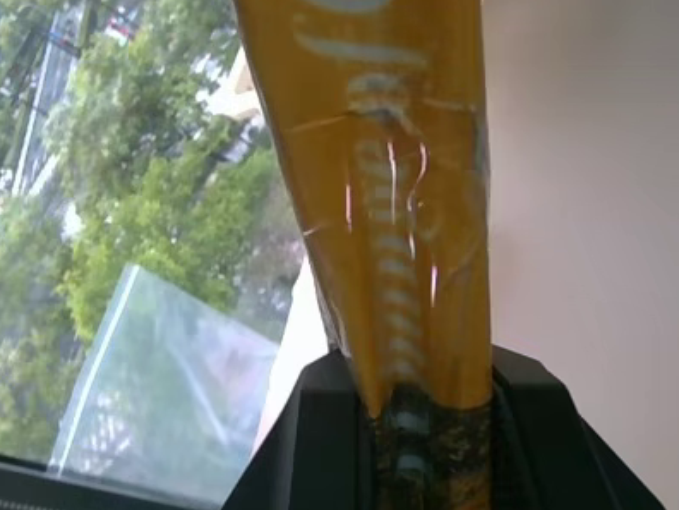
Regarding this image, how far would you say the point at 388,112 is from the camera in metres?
0.069

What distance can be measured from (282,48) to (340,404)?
3.6 centimetres

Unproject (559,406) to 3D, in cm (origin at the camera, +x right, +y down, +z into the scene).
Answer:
(2.3, 1.6, 7.0)

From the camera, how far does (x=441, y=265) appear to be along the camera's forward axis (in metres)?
0.069

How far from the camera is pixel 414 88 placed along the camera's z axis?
2.66 inches

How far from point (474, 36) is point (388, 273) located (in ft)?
0.080

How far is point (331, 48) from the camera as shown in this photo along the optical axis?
68mm

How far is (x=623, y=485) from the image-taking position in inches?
2.50

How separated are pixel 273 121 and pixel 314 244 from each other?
0.013 meters

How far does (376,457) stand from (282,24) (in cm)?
4.4

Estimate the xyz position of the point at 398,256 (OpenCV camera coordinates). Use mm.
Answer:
(6, 0, 69)

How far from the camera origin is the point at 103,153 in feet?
2.764

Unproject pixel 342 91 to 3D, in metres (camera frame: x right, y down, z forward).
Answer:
(0.000, -0.016, 0.068)

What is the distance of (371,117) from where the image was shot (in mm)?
69

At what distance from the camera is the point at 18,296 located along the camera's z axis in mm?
790

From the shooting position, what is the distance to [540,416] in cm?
6.8
